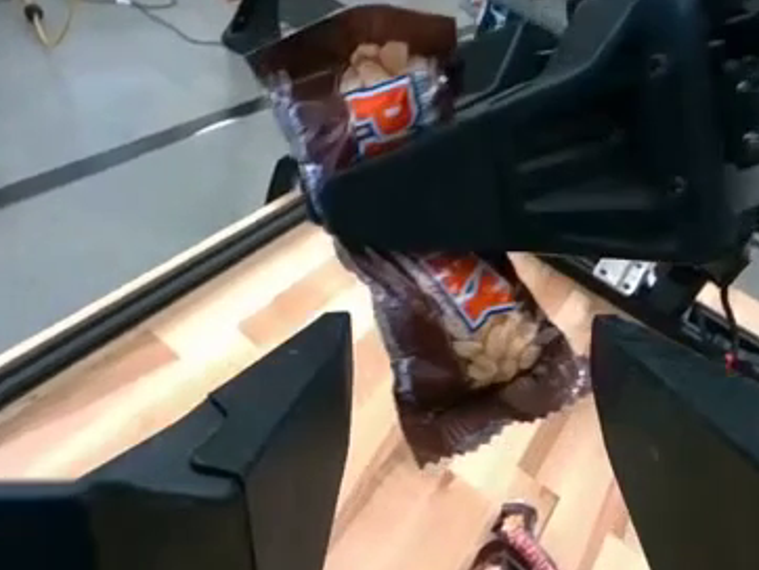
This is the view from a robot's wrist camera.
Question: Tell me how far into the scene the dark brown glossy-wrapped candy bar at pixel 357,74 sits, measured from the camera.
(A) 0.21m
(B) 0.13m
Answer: B

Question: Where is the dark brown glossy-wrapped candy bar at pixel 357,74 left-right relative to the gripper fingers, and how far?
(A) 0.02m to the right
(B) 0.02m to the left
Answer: B

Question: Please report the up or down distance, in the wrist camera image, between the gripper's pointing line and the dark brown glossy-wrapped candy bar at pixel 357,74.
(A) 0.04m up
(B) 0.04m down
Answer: A

